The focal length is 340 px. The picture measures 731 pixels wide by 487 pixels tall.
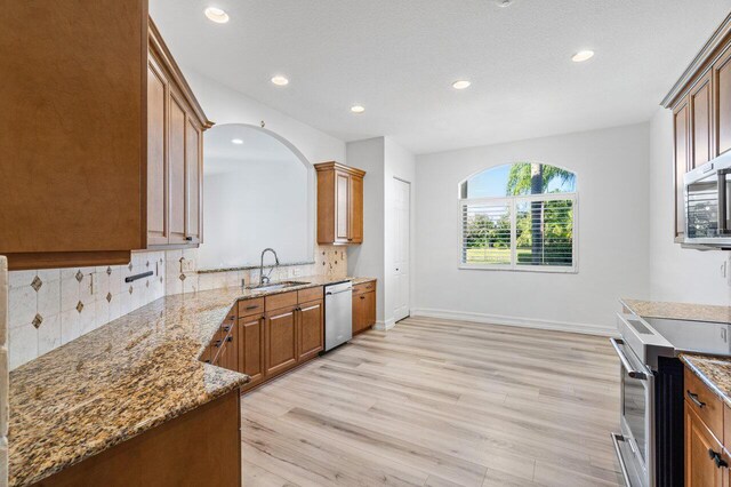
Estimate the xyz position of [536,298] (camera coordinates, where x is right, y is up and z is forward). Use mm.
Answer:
(2669, -866, 5344)

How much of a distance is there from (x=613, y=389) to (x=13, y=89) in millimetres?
4277

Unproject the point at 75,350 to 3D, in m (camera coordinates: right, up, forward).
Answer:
(-1.33, -0.49, 1.57)

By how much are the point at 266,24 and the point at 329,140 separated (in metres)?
2.72

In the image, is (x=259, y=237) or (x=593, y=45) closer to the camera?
(x=593, y=45)

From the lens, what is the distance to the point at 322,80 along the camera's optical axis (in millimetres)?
3418

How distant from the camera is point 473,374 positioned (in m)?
3.51

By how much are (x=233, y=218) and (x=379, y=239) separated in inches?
94.6

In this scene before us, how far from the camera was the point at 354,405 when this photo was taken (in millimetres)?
2863

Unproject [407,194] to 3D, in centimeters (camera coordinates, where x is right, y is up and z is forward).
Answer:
(75, 87, 615)

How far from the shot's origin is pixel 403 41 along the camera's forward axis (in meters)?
2.74

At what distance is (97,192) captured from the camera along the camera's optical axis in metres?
1.02

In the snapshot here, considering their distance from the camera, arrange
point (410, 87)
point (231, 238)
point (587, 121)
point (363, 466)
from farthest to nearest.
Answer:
point (231, 238) → point (587, 121) → point (410, 87) → point (363, 466)

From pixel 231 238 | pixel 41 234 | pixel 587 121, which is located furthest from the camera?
pixel 231 238

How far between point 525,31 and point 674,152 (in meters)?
1.46

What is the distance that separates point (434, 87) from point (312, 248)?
257cm

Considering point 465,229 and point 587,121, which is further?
point 465,229

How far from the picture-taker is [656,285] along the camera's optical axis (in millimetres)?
4383

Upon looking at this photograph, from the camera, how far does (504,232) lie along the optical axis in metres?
5.66

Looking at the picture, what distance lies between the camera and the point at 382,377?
3424 mm

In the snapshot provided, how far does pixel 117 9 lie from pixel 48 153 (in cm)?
50

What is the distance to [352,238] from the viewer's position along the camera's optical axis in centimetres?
516
